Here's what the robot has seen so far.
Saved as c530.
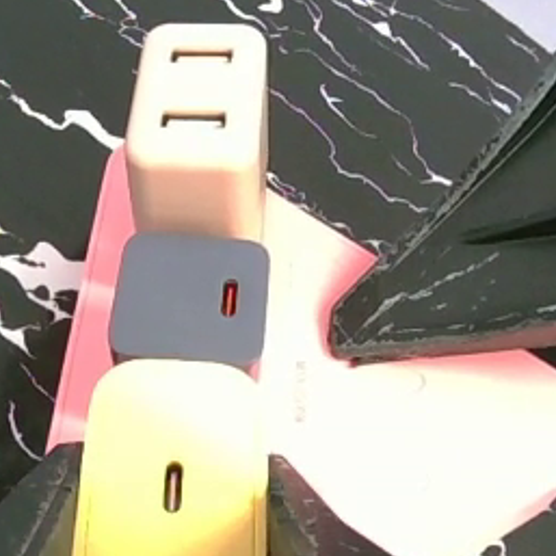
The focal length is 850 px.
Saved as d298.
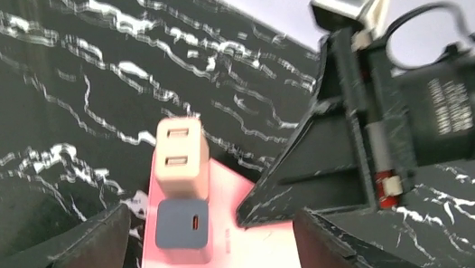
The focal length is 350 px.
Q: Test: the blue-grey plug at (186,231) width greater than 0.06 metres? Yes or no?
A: No
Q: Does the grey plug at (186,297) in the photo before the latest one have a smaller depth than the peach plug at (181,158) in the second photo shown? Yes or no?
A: Yes
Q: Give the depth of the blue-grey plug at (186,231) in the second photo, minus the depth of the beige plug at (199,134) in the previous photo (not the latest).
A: 0.025 metres
